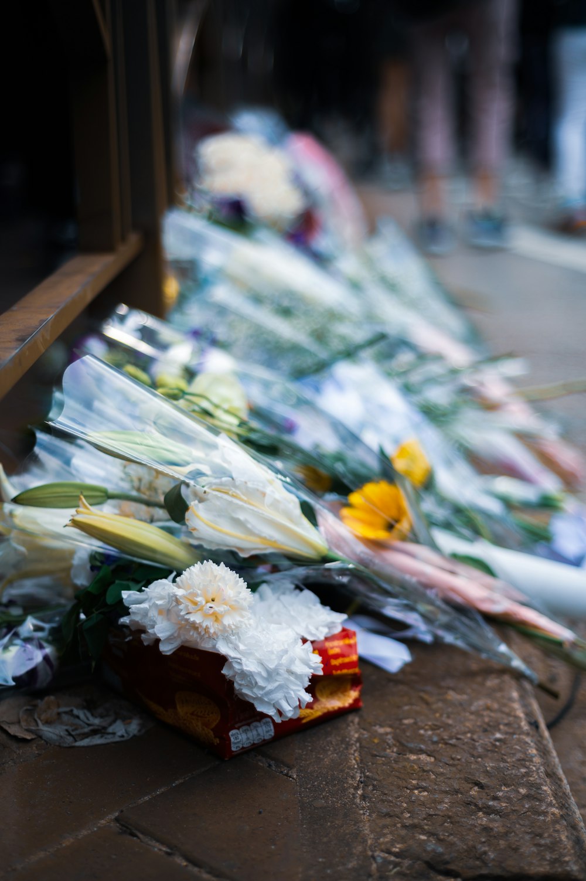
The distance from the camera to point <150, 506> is 1081 millimetres.
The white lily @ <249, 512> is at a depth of 1028 millimetres.
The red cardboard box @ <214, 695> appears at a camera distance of 1005 millimetres.
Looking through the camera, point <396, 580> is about 1114 millimetres away.
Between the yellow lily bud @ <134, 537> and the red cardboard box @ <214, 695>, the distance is 138 millimetres.
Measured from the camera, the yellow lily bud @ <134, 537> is 1033 millimetres away.
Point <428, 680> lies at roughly 1147 millimetres from the camera.
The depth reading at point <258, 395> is 1258 millimetres.
